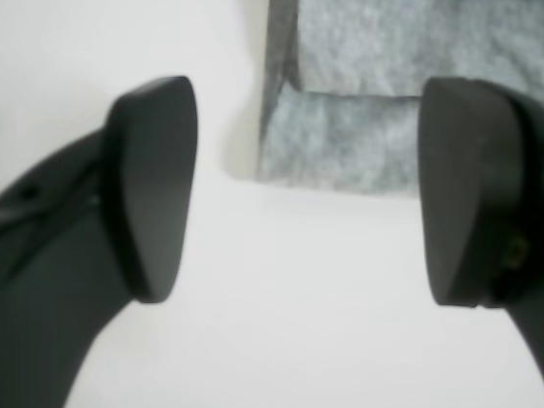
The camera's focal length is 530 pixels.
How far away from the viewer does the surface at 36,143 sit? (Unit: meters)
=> Roughly 0.248m.
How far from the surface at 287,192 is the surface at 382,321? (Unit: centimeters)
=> Roughly 6.1cm.
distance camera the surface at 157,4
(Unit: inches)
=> Roughly 9.8in.
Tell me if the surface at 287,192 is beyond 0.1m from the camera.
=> Yes.
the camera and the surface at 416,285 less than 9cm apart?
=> No.
